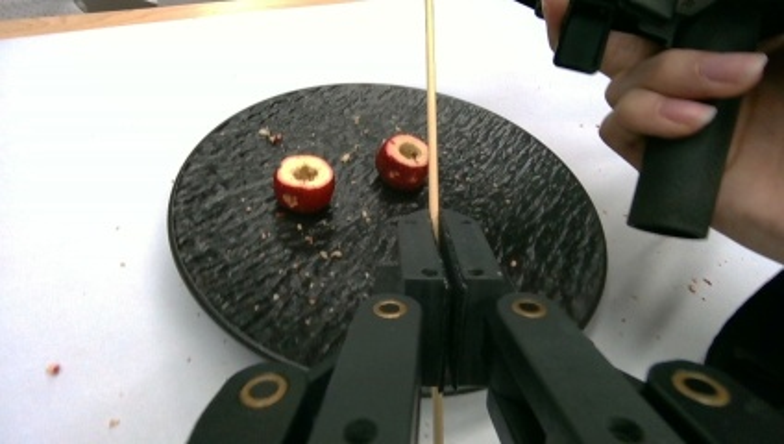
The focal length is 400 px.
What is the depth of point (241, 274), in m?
0.159
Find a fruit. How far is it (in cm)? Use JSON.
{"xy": [304, 184], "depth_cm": 18.6}
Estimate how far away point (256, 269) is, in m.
0.164
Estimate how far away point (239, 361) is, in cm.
15.3
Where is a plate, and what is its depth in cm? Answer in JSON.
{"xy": [276, 267], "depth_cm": 16.9}
